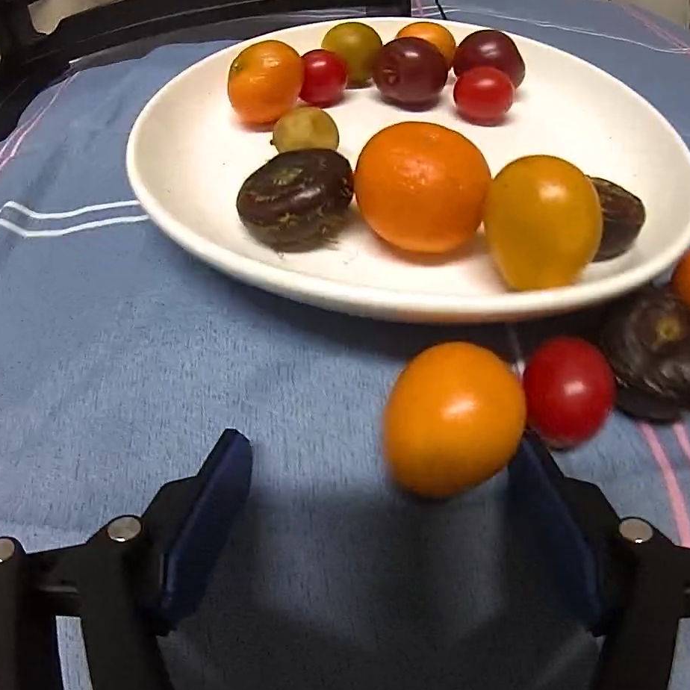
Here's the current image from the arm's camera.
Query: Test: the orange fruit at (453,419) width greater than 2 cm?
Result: Yes.
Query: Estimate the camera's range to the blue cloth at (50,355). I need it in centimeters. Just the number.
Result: 13
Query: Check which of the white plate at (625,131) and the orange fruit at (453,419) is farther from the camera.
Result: white plate
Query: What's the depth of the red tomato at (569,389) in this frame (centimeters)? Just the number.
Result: 11
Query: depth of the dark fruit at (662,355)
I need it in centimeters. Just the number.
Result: 11
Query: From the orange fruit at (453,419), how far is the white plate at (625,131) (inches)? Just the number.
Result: 8
